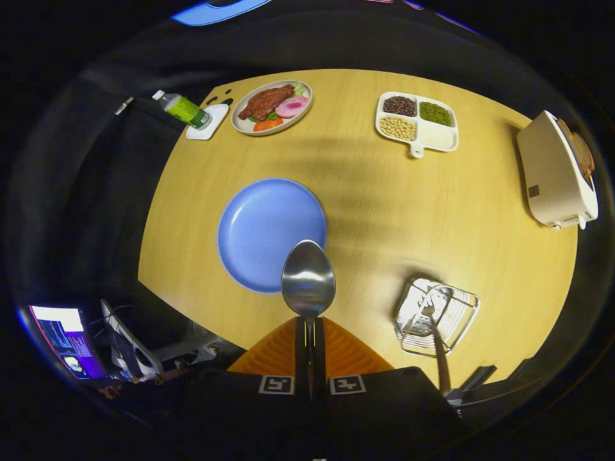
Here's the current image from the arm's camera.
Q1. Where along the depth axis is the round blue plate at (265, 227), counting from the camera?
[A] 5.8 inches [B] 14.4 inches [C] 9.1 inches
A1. [B] 14.4 inches

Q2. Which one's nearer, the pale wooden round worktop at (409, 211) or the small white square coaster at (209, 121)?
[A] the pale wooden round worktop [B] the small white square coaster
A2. [A] the pale wooden round worktop

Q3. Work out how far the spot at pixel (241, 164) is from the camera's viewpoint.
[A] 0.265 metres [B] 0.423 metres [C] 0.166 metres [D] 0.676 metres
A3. [B] 0.423 metres

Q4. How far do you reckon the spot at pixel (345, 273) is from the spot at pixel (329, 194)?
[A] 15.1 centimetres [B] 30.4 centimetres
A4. [A] 15.1 centimetres

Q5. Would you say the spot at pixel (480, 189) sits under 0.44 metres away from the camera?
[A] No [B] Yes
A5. [B] Yes

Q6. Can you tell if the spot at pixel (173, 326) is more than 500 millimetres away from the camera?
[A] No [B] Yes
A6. [B] Yes

